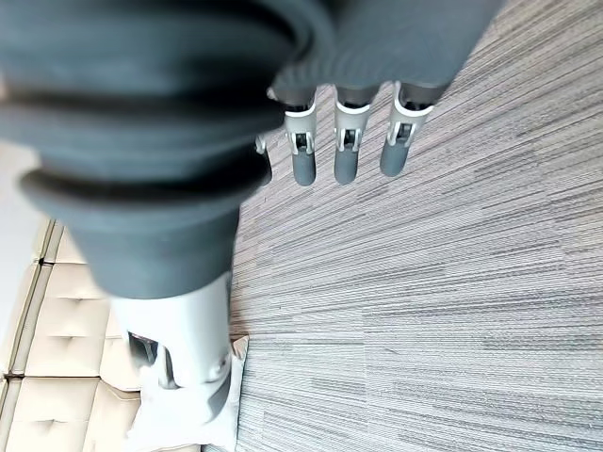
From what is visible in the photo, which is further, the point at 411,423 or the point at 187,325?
the point at 411,423

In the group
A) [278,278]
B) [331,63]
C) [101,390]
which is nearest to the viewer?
[331,63]

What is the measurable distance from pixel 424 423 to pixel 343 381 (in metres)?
0.229

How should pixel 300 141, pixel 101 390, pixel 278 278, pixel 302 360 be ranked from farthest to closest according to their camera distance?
pixel 101 390, pixel 278 278, pixel 302 360, pixel 300 141

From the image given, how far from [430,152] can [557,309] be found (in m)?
0.443

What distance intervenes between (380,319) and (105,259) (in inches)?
31.81

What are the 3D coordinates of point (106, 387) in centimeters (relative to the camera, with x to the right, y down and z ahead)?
(-77.3, 62.7, 130.2)

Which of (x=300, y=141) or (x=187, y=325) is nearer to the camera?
(x=187, y=325)

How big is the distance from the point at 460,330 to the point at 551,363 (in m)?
0.153

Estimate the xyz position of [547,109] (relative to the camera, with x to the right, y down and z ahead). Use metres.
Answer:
(0.531, -0.270, 0.596)

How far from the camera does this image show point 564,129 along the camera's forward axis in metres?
0.570

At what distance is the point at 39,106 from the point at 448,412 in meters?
0.782

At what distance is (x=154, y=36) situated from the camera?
3.6 centimetres

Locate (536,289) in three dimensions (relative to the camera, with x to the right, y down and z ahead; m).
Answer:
(0.464, 0.086, 0.550)

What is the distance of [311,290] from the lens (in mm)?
998

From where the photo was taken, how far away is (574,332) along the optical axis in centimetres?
50.0

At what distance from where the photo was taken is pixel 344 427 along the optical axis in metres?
0.797

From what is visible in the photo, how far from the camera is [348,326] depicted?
85.6 cm

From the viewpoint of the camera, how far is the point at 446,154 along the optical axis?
0.737 metres

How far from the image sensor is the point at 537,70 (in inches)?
24.40

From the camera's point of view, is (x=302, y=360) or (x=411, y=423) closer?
(x=411, y=423)

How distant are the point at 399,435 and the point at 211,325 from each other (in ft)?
2.616

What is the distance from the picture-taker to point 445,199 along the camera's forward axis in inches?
28.19
